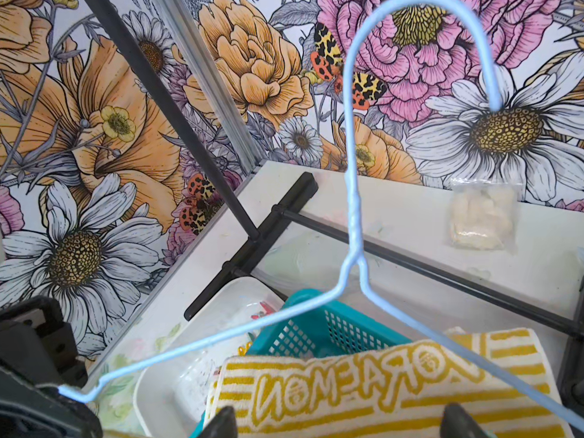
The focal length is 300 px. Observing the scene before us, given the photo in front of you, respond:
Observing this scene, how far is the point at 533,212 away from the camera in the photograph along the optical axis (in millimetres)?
480

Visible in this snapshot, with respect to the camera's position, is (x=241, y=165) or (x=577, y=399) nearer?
(x=577, y=399)

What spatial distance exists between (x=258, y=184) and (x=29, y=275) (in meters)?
0.457

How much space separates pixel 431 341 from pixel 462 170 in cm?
37.5

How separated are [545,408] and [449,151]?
0.431 metres

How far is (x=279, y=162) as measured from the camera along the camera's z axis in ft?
2.749

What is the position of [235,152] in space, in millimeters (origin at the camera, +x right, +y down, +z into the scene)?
(-147, -166, 885)

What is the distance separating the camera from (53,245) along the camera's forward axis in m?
0.602

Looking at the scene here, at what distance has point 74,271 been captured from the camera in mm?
633

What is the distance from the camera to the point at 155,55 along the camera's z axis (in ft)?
2.261

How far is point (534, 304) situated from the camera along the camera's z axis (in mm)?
388

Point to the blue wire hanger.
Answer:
(353, 225)

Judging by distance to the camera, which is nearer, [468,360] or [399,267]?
[468,360]

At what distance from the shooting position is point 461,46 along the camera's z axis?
0.420 m

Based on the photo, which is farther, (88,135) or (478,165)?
(88,135)

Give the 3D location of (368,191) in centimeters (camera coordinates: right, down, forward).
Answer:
(17.3, -5.4, 65.5)

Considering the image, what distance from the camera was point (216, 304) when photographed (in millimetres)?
535

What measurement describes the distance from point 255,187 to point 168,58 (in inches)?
12.00
